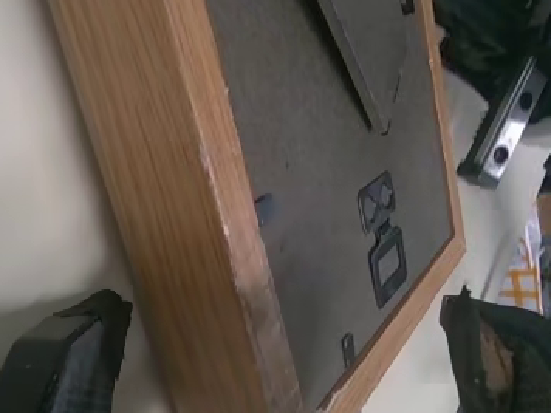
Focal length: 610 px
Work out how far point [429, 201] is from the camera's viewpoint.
approximately 177 mm
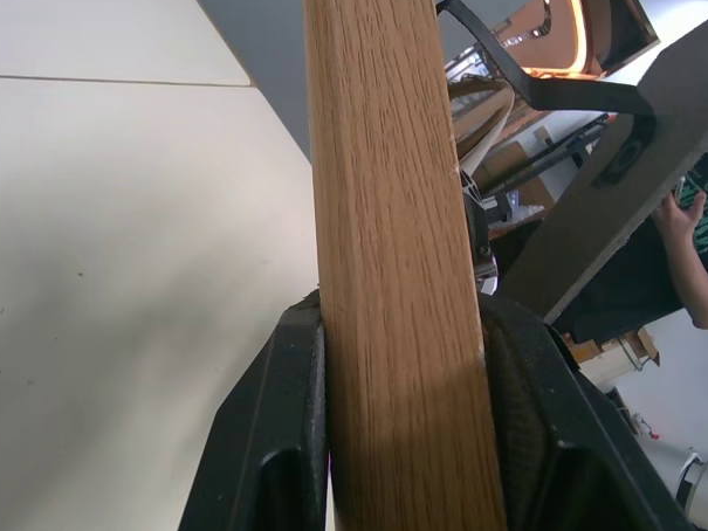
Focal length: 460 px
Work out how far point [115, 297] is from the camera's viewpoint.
approximately 262 mm
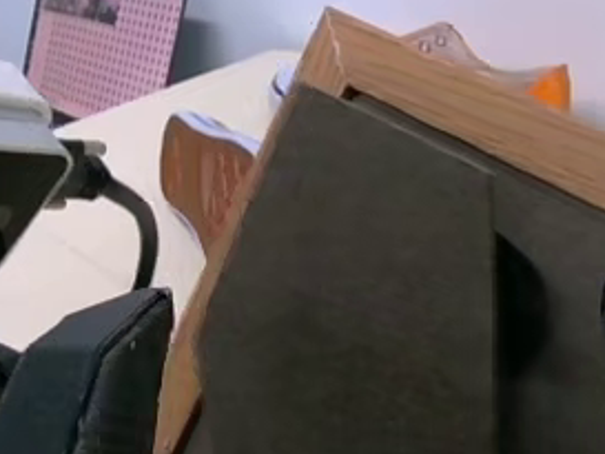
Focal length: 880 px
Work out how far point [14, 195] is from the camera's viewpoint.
approximately 184 mm
